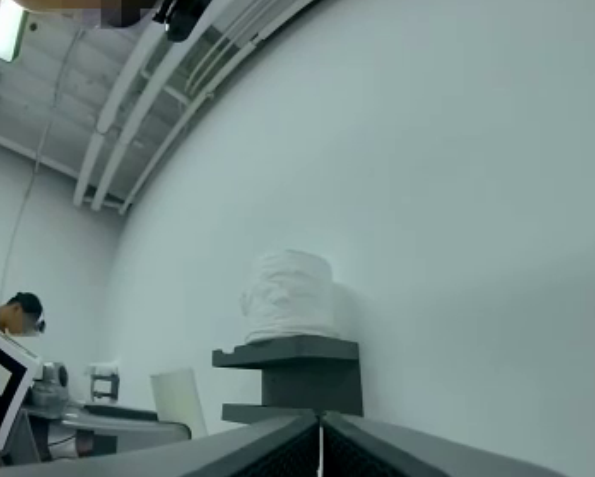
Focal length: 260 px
Q1. Can you tell how far the surface at [312, 353] is from the camera (inches)? No need to be exact.
A1. about 8 inches

Q2. Who is nearer to the camera, the roll at [293, 291] or the surface at [142, 190]?
A2. the roll at [293, 291]

Q3. Which is farther out, the surface at [139, 418] or the surface at [91, 262]?
A3. the surface at [91, 262]

Q4. Depth estimate for the surface at [219, 402], please. Give it in inches. No need to be exact.
A4. about 16 inches

Q5. How far away does the surface at [301, 279] sit from the point where this was shot (inches)? No need to be exact.
A5. about 11 inches

Q6. What's the camera's distance to the surface at [481, 82] (inches)? No need to be exact.
A6. about 12 inches

Q7. Measure how far the surface at [312, 353] and the roll at [293, 291] are from each other. Give it in inches. No need to be exact.
A7. about 3 inches

Q8. How far do you reckon the surface at [301, 279] is from the surface at [139, 418] (inches)? No need to be exact.
A8. about 8 inches

